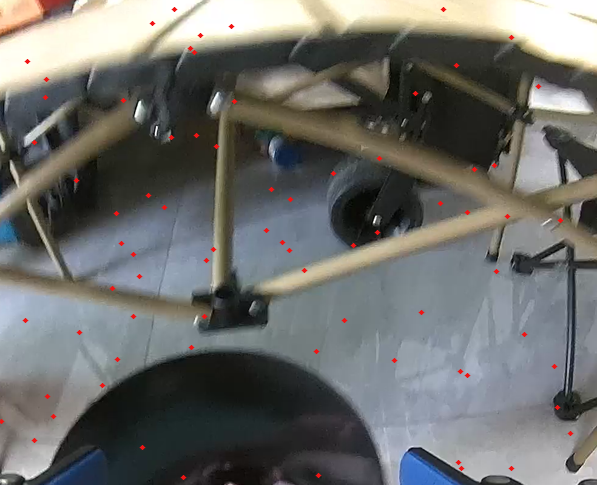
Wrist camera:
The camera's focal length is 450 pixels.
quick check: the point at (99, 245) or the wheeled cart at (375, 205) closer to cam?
the wheeled cart at (375, 205)
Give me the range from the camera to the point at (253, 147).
approximately 120.6 centimeters
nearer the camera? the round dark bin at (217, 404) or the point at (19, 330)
the round dark bin at (217, 404)
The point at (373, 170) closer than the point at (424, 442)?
no
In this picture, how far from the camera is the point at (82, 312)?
approximately 74.0 centimeters
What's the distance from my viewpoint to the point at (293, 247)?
approximately 84.6 centimeters
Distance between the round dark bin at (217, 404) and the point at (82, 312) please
approximately 51.4 centimeters
